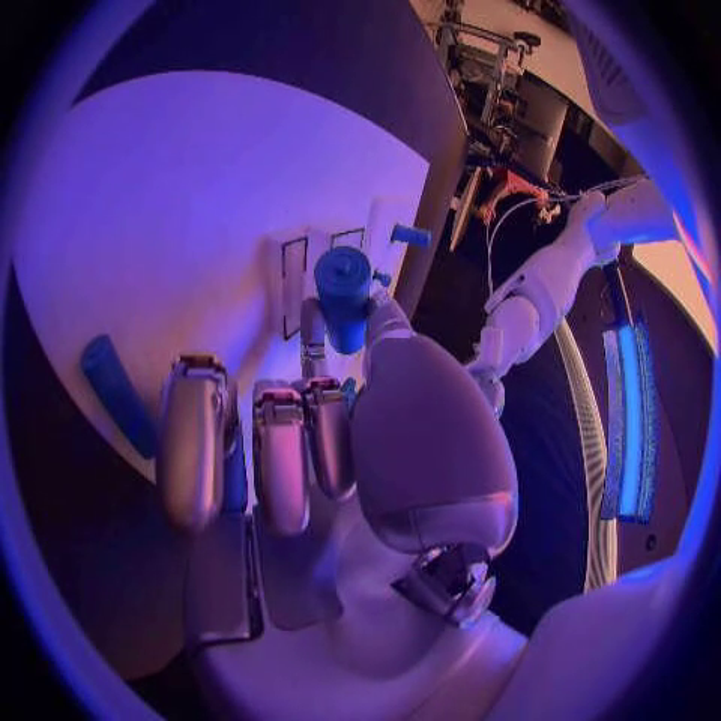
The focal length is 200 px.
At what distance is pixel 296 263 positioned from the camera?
11.2 centimetres

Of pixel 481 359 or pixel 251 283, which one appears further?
pixel 481 359

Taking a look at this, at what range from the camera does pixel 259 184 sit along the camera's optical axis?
0.08 meters

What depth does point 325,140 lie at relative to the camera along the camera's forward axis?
9.6cm

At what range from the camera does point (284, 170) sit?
0.285 feet

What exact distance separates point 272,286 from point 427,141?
0.888 feet

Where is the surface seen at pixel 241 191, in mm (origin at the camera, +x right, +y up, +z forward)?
(-54, 63, 74)

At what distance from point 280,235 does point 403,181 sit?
178mm

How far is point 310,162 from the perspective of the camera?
97mm

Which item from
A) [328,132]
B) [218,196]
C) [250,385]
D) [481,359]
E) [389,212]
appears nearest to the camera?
[218,196]

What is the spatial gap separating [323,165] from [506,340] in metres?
0.31

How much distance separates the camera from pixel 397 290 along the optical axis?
40.0 cm

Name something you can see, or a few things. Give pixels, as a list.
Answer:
- board (181, 211)

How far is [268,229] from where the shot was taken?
0.318 ft

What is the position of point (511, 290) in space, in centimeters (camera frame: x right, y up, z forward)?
(26.2, 9.2, 27.6)

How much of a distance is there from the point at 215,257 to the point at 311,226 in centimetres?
6.7

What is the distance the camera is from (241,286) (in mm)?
98

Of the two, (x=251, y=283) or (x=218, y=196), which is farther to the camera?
(x=251, y=283)
